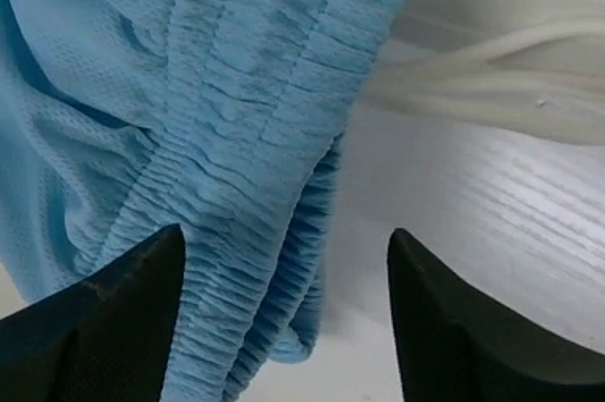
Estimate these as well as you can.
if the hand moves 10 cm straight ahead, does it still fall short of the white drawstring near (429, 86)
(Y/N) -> N
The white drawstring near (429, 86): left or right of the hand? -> right
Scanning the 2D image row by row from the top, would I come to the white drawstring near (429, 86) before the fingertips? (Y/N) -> Y
